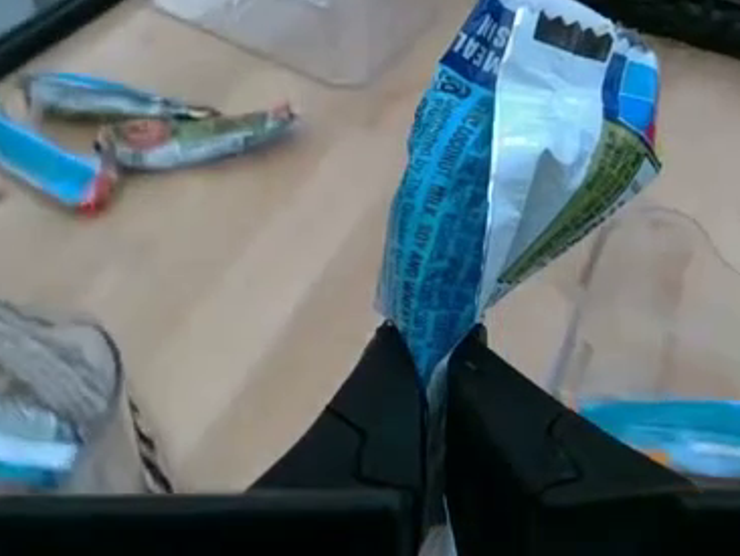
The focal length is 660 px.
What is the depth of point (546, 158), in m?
0.092
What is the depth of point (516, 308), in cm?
37.2
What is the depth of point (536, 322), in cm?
36.5
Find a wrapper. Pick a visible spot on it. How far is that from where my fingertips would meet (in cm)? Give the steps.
Where the fingertips would meet: at (415, 346), depth ≈ 11.0 cm
Wrapper: at (532, 138), depth ≈ 9.2 cm
Forward = object depth - fingertip depth = 9.2 - 11.0 = -1.8 cm
Right of the fingertips ≈ 1.5 cm
Down from the fingertips ≈ -3.2 cm
Total distance = √(forward² + right² + down²) = √((-1.8)² + 1.5² + (-3.2)²) = 4.0 cm
